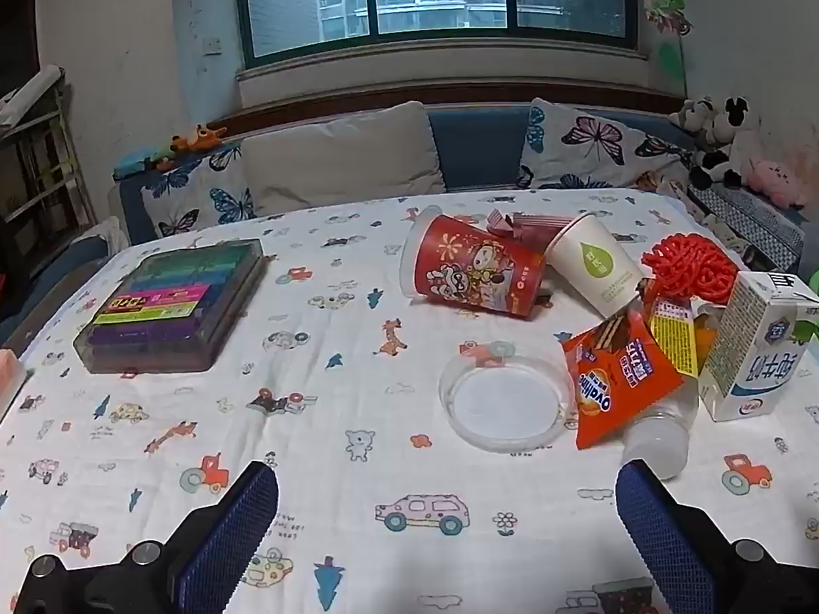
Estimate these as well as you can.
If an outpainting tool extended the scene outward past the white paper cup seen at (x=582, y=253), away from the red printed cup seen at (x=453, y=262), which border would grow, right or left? Right
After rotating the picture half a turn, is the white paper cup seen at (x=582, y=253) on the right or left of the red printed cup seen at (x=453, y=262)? Left
